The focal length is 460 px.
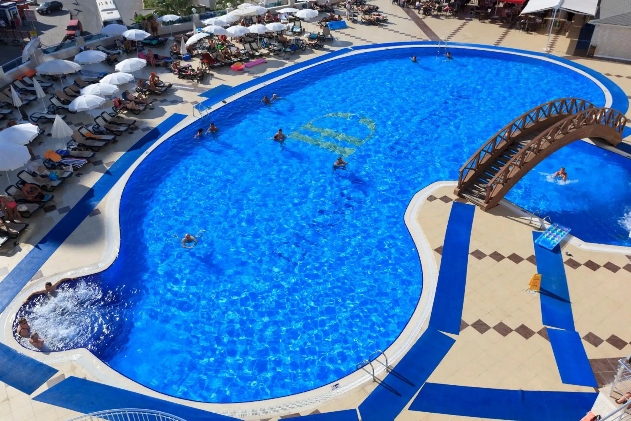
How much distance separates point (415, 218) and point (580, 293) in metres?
5.80

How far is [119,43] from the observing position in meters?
30.1

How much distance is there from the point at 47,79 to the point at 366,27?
22179mm

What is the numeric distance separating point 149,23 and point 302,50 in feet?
34.7

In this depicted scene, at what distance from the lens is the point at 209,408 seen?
11469 mm

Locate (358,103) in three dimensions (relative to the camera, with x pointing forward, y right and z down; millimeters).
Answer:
(25359, 2347, -5916)

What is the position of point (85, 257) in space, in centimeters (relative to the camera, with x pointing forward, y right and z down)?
(1542, -772, 158)

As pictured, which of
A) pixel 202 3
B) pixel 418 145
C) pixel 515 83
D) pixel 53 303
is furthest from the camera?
pixel 202 3

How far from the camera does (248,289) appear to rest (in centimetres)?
1467

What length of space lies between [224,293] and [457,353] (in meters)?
7.14

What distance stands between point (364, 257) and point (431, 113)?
11.8m

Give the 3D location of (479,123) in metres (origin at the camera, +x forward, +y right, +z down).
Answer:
(23.45, 8.38, -4.43)

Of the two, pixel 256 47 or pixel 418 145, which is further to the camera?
pixel 256 47

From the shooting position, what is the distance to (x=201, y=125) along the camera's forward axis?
75.7 feet

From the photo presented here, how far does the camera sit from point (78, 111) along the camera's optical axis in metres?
21.3

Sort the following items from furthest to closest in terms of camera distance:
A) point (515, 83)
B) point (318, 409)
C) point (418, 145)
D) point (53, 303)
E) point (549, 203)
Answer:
point (515, 83)
point (418, 145)
point (549, 203)
point (53, 303)
point (318, 409)

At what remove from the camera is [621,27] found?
88.9 feet

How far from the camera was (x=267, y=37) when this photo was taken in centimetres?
3225

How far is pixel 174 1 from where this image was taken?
3397 cm

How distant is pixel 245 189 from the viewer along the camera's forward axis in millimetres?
18938

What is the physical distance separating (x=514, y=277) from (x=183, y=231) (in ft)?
37.5

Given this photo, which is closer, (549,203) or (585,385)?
(585,385)
